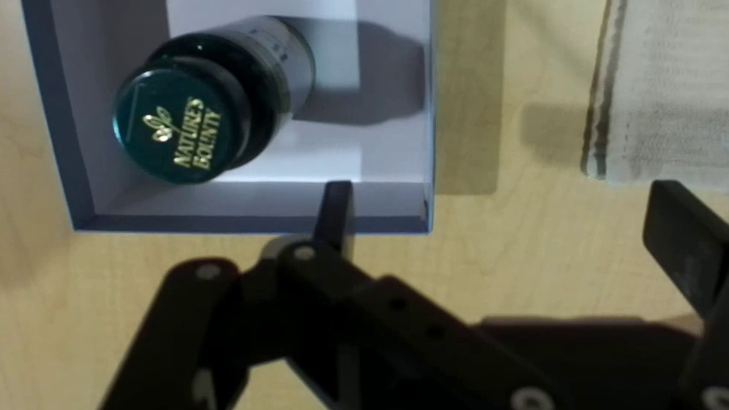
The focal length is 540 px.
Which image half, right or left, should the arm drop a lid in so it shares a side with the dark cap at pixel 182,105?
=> left
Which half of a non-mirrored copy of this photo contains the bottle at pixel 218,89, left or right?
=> left
